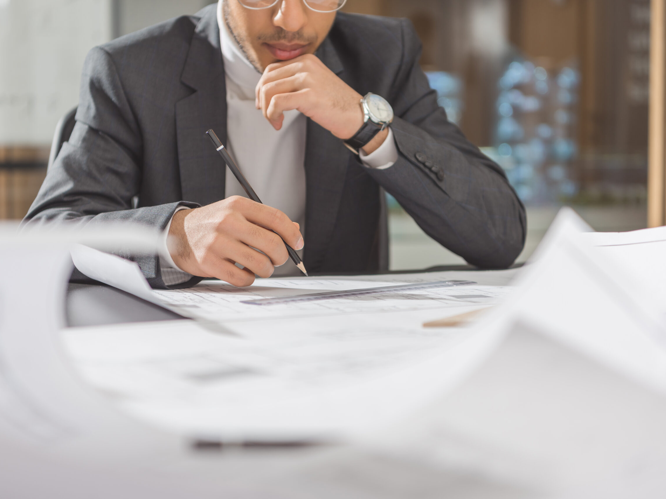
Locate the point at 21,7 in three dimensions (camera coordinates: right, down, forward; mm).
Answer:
(-1277, -991, 2289)

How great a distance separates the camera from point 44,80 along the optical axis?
92.5 inches

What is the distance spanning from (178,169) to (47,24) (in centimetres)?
187

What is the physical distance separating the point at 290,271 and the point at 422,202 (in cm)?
30

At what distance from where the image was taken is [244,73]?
1023 mm

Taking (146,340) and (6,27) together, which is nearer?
(146,340)

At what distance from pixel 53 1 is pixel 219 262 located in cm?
232

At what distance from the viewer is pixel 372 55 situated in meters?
1.04

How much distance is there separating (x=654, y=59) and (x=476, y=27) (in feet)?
3.10

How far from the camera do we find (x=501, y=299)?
50 cm

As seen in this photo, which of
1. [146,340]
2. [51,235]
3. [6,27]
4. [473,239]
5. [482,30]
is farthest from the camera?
[482,30]

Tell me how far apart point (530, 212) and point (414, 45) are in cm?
222

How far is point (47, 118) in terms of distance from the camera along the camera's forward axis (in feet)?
7.82

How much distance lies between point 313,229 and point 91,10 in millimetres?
2017

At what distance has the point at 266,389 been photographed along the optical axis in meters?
0.22

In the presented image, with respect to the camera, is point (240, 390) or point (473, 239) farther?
point (473, 239)

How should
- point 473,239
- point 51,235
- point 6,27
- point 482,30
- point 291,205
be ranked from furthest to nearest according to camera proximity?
1. point 482,30
2. point 6,27
3. point 291,205
4. point 473,239
5. point 51,235

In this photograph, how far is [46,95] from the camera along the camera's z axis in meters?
2.37

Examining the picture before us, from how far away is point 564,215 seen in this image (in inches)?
8.3

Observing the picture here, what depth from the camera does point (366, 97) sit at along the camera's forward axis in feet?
2.66

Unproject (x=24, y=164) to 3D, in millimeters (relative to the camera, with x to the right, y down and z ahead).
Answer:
(-1309, -359, 2369)

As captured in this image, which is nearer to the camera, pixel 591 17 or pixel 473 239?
pixel 473 239

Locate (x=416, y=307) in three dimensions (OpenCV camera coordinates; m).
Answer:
(0.07, 0.05, 0.45)
